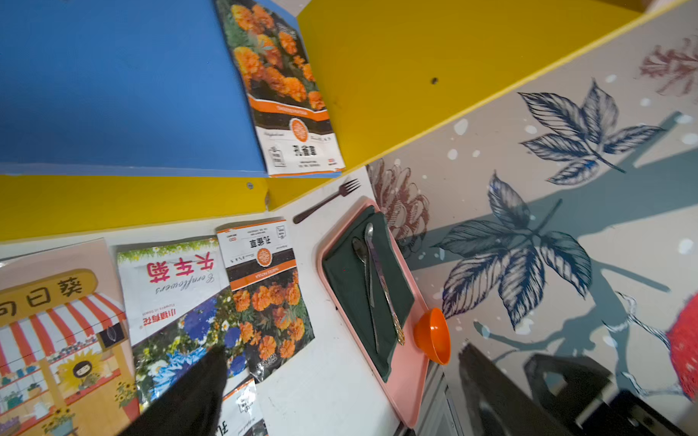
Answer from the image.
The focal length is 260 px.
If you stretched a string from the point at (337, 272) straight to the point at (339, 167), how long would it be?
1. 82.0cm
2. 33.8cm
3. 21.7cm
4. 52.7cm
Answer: 3
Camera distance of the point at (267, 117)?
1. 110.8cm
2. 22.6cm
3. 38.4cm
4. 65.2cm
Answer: 2
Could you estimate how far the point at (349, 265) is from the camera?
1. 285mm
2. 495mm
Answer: 2
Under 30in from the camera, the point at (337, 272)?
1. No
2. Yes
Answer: 2
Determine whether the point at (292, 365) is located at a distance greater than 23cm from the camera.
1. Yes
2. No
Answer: 1
